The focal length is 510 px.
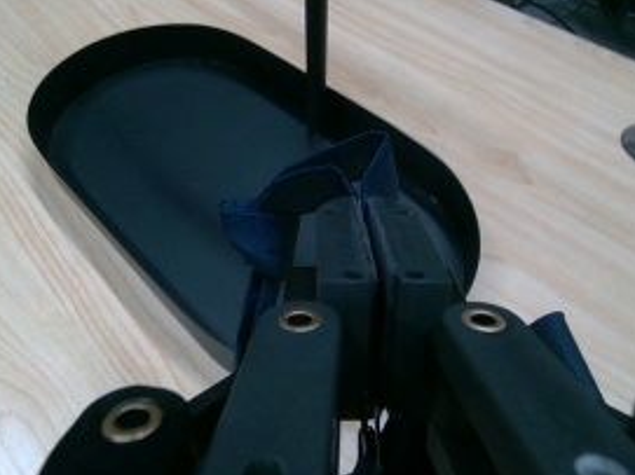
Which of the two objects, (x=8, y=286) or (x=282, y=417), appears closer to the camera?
(x=282, y=417)

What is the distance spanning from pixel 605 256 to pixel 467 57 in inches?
7.50

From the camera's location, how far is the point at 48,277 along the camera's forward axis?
263mm

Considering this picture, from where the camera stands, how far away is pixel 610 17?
136.8cm

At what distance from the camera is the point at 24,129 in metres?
0.333

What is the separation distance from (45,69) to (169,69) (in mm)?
95

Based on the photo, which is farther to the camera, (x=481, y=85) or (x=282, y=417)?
(x=481, y=85)

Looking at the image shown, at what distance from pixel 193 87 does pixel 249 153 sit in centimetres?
8.1

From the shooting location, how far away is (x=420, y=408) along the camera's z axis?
82 mm

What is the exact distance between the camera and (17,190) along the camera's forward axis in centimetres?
30.1

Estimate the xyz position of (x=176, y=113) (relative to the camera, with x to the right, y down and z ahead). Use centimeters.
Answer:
(-9.4, -8.3, 33.9)

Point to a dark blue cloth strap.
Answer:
(312, 190)

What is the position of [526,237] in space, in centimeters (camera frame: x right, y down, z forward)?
(11.5, 0.0, 28.0)

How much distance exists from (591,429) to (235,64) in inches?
14.00

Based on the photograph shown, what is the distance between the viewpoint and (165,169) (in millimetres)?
308

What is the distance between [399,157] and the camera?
293 millimetres

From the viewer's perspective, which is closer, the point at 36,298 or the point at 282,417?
the point at 282,417

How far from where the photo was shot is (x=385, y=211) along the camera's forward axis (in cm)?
10.0
